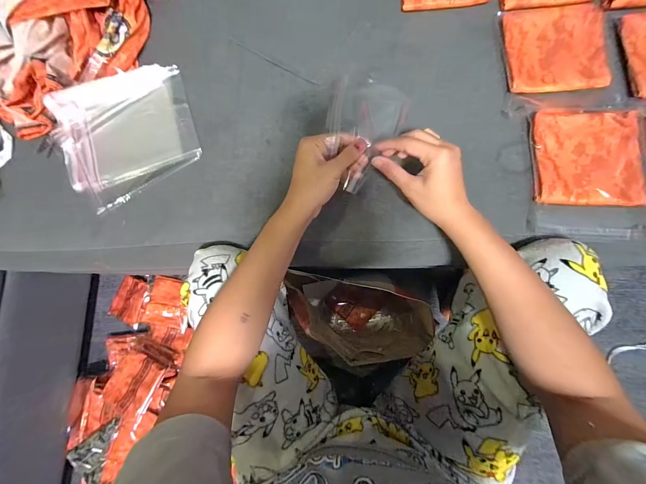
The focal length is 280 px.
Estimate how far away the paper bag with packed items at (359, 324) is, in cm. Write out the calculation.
Opposite edges: (289, 305), (435, 325)
True size ~ 32.5 cm
Size in pixels = sqrt((435 - 289)**2 + (325 - 305)**2) = 147 px
Depth = focal length * true size / size in pixels = 280 * 32.5 / 147 = 61.9 cm
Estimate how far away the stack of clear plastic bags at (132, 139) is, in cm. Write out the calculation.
Opposite edges: (50, 137), (186, 98)
True size ~ 21.3 cm
Size in pixels = sqrt((186 - 50)**2 + (137 - 98)**2) = 141 px
Depth = focal length * true size / size in pixels = 280 * 21.3 / 141 = 42.3 cm
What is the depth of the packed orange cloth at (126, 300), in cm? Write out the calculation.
Opposite edges: (143, 276), (127, 325)
True size ~ 14.5 cm
Size in pixels = sqrt((143 - 127)**2 + (325 - 276)**2) = 52 px
Depth = focal length * true size / size in pixels = 280 * 14.5 / 52 = 78.1 cm
